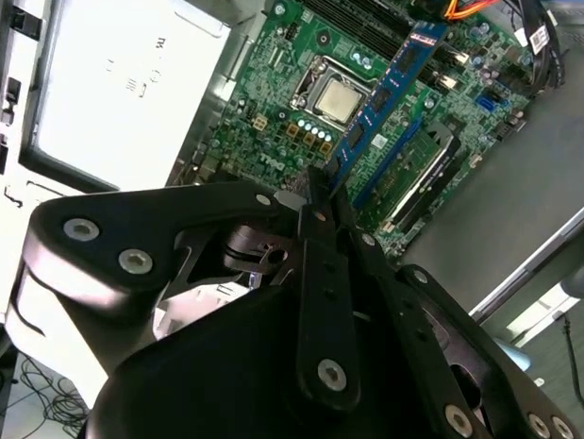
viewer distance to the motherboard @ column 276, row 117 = 35.0 cm.
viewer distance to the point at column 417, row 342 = 8.3 cm.
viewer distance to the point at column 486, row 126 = 35.2 cm.
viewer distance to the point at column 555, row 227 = 24.7 cm.
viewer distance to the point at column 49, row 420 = 181.1 cm.
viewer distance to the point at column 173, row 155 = 22.1 cm.
